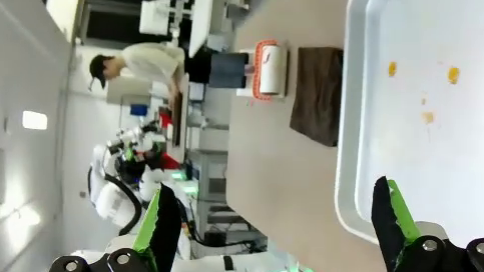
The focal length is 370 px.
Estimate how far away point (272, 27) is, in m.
0.946
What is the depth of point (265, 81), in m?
0.780
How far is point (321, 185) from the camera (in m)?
0.609
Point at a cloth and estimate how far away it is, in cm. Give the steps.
Pixel: (319, 78)
Edges: (313, 139), (320, 48)
Size in the image = sqrt((320 - 313)^2 + (139 - 48)^2) = 91 px
Actual size ≈ 16.4 cm
Distance from the camera = focal length * actual size / size in the image = 370 * 16.4 / 91 = 66.7 cm
